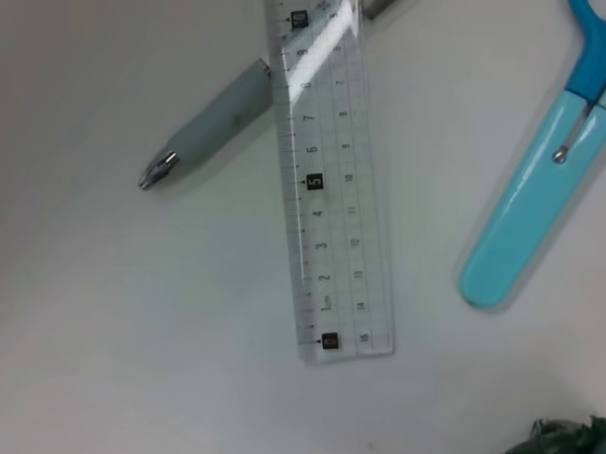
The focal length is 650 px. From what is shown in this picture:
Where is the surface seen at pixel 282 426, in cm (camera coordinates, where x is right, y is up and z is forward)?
(-0.6, -6.2, 20.3)

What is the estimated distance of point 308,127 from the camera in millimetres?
204

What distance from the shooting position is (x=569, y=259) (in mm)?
195

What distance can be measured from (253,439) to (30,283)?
89 millimetres

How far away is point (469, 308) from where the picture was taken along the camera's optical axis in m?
0.20

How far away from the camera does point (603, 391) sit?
0.626ft

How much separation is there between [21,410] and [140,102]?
10.7cm

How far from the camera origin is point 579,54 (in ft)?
0.65

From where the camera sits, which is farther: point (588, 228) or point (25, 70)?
point (25, 70)

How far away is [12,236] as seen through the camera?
220 mm

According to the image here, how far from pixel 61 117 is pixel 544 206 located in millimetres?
157

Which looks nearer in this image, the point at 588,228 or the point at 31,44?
the point at 588,228

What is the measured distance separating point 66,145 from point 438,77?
4.84 inches

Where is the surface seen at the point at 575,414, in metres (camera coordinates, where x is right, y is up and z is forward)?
(0.079, -0.055, 0.191)

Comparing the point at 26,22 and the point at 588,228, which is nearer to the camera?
the point at 588,228

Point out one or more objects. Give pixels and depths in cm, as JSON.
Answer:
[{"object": "pen", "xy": [210, 125], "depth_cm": 20.5}, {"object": "ruler", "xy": [331, 174], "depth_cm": 20.4}]

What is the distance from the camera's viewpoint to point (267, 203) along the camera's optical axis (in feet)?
0.68

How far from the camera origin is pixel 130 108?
0.22 meters
